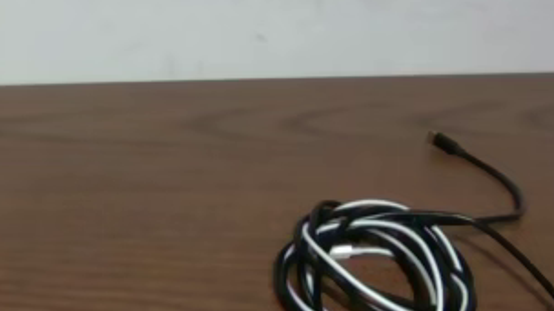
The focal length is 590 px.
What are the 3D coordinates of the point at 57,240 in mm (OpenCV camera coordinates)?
(-147, 57, 377)

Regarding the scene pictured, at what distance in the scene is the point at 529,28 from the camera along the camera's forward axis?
0.617 metres

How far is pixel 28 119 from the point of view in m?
0.529

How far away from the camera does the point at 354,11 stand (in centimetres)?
59.3

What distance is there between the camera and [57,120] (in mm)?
530

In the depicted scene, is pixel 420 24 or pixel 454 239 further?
pixel 420 24

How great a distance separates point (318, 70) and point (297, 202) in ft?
0.746

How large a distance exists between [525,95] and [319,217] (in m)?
0.321

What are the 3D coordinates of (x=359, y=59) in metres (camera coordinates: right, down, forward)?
(0.079, -0.096, 0.617)

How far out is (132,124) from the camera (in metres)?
0.525

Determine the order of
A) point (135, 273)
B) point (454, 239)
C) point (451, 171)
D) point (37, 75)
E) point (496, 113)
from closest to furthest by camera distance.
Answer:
point (135, 273), point (454, 239), point (451, 171), point (496, 113), point (37, 75)

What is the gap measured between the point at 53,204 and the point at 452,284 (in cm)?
27.0

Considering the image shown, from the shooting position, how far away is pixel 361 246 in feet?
1.240

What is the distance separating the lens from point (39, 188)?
431 millimetres

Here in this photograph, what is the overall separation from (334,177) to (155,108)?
0.193m

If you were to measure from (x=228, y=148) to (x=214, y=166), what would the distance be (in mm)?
32

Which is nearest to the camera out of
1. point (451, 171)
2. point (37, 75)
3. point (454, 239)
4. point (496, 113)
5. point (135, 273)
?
point (135, 273)

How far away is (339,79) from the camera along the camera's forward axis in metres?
0.618

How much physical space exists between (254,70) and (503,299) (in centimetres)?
34.5

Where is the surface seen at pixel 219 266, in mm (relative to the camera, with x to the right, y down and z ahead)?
(-36, 69, 363)

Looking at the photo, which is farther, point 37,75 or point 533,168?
point 37,75

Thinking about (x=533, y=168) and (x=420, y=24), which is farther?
(x=420, y=24)

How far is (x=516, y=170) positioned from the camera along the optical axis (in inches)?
18.68
